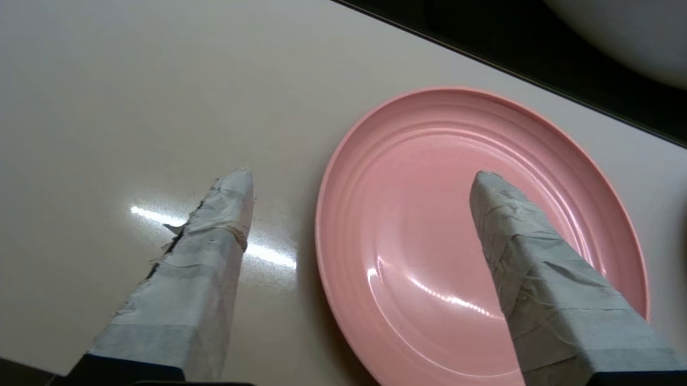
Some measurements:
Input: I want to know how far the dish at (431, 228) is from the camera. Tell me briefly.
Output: Approximately 9 in.
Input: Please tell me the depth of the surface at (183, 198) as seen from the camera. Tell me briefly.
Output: The surface at (183, 198) sits about 8 in away.
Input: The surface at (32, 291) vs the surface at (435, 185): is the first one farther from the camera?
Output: No
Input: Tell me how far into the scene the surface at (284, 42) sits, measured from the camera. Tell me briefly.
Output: Around 10 in.
